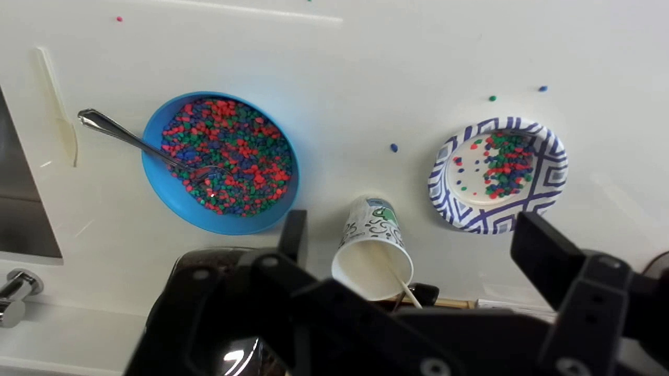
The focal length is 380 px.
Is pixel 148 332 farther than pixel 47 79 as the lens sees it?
No

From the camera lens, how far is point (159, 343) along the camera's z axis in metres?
0.08

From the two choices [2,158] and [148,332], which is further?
[2,158]

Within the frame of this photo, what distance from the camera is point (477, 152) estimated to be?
1.487ft

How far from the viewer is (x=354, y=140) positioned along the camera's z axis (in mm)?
462

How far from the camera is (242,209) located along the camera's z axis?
0.47 m

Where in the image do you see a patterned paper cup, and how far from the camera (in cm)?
[373,224], 42.3 cm

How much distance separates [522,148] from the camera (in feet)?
1.44

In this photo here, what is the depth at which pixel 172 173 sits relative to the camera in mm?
455

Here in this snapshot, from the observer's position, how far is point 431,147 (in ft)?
1.50

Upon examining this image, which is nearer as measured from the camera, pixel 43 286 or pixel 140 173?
pixel 140 173

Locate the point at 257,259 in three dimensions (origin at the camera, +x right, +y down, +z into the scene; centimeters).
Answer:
(-2.4, 2.1, 11.5)

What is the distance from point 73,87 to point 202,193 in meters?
0.19

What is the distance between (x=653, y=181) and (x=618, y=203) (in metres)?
0.04

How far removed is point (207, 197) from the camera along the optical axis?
472 mm

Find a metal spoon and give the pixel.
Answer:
(112, 129)

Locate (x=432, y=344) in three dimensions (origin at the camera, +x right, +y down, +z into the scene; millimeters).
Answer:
(19, 30, 74)

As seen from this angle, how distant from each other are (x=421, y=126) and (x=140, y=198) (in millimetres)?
390

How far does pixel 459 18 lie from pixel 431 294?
1.238 ft

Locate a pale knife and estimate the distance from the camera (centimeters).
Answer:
[57, 105], 46.7 centimeters
